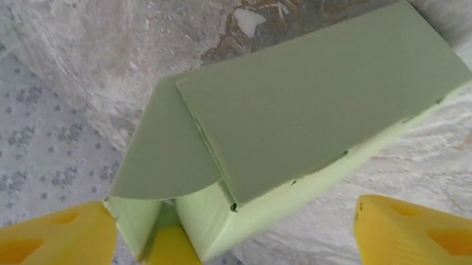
The distance from the fingertips to the paper box at pixel (317, 94) is 4 centimeters.
